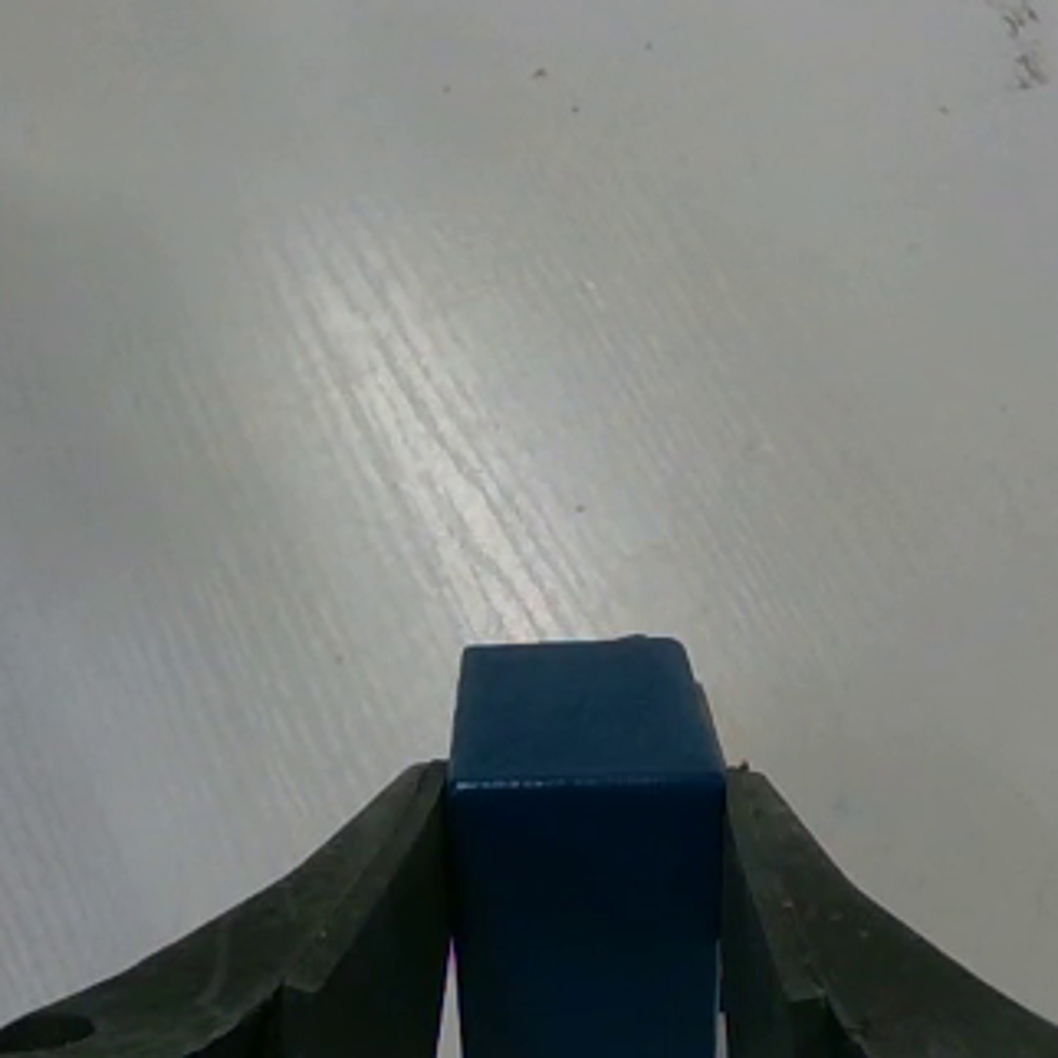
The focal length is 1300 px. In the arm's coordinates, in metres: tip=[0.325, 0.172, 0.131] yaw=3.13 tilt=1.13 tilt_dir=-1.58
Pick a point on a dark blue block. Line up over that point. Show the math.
Dark blue block: at (589, 767)
Where the gripper would land: (586, 800)
Gap right in the picture ≈ 0.001 m
Gap up in the picture ≈ 0.002 m
Picture right, in the arm's axes = (cos(yaw), sin(yaw)) = (cos(3.13), sin(3.13)) = (-1.000, 0.012)
Picture up, in the arm's axes = (-sin(yaw), cos(yaw)) = (-0.012, -1.000)
Move = gap right × picture right + gap up × picture up = 0.001 × (-1.000, 0.012) + 0.002 × (-0.012, -1.000) = (-0.001, -0.002) m
Target = tip + move = (0.325, 0.172) + (-0.001, -0.002) = (0.324, 0.170) m
Distance to move = √((-0.001)² + (-0.002)²) = 0.002 m
Lined up to begin with (within 0.02 m)? 0.002 < 0.02, so yes
